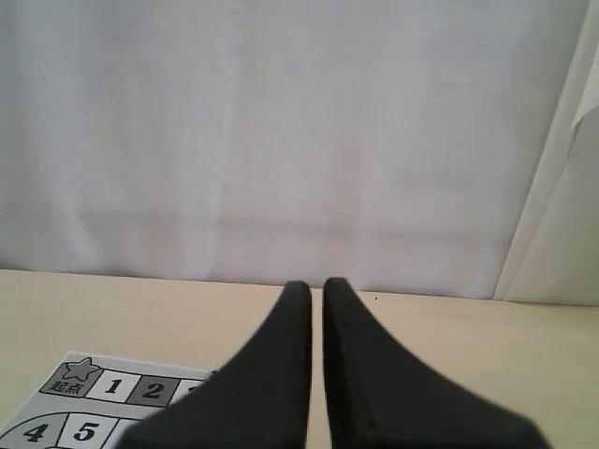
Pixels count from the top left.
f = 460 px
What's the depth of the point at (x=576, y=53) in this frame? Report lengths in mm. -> about 645 mm
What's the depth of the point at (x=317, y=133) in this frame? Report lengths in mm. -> about 691 mm
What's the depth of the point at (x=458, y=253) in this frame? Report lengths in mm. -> about 759 mm
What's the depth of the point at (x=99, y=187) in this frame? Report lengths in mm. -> about 731 mm
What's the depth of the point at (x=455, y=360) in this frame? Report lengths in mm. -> about 621 mm
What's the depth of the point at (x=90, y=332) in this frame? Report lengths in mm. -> about 626 mm
